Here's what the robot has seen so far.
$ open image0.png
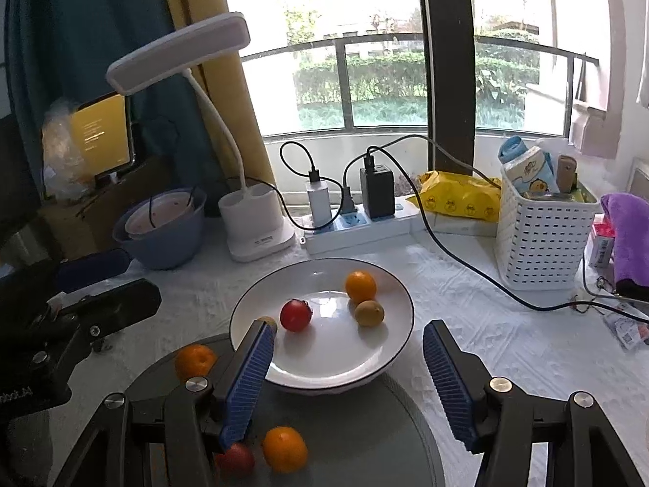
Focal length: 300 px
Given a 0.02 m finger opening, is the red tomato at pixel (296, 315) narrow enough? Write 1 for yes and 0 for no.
0
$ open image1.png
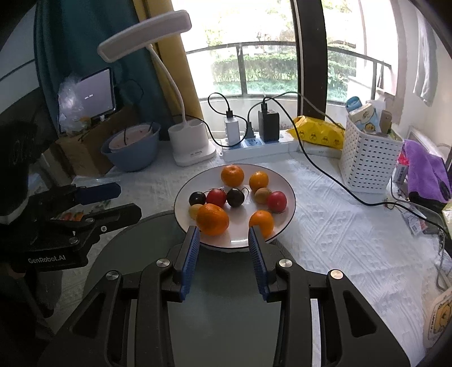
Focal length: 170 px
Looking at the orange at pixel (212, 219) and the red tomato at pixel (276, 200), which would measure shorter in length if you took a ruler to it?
The red tomato.
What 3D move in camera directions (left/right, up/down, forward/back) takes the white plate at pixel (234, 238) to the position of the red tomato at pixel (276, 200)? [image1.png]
Right 0.059 m / up 0.049 m / forward 0.012 m.
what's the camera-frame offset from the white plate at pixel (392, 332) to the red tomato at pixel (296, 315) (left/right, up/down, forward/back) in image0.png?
Left 0.090 m / up 0.015 m / forward 0.007 m.
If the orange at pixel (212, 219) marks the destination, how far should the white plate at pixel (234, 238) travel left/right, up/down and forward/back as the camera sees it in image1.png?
Left 0.028 m / up 0.028 m / back 0.011 m.
